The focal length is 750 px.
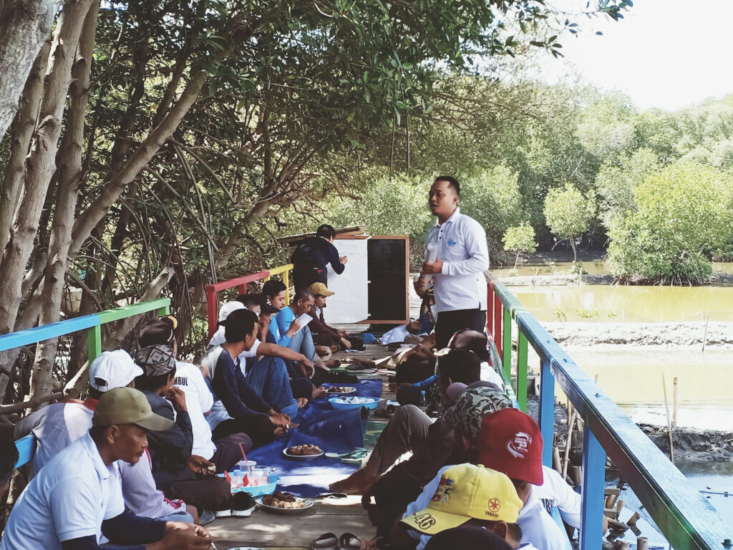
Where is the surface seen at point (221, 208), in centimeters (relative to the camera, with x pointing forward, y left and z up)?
(796, 155, 71)

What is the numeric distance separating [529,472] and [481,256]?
2.99 m

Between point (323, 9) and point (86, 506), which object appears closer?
point (86, 506)

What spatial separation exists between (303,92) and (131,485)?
14.0 feet

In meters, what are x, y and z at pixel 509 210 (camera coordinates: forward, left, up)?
(56.78, -10.87, 4.93)

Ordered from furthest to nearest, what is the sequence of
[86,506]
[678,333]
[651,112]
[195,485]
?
[651,112]
[678,333]
[195,485]
[86,506]

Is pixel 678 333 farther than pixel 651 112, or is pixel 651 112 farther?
pixel 651 112

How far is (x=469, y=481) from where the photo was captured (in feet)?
6.21

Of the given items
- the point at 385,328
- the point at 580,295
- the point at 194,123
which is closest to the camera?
the point at 194,123

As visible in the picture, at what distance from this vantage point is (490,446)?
7.50 feet

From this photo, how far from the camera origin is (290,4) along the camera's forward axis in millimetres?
5062

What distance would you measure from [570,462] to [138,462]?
53.1ft

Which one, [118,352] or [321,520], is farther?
[321,520]

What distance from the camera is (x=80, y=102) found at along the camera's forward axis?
5.25m

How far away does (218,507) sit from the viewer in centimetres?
382

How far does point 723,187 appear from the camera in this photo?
5091 cm

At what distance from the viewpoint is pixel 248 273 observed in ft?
36.7

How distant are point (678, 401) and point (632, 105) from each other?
53689 mm

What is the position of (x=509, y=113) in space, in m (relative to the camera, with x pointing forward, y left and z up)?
(12.50, -2.39, 2.71)

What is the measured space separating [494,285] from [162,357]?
3726 mm

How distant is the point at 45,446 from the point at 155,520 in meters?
0.51

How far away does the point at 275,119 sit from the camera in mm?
9438

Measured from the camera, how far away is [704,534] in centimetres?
119
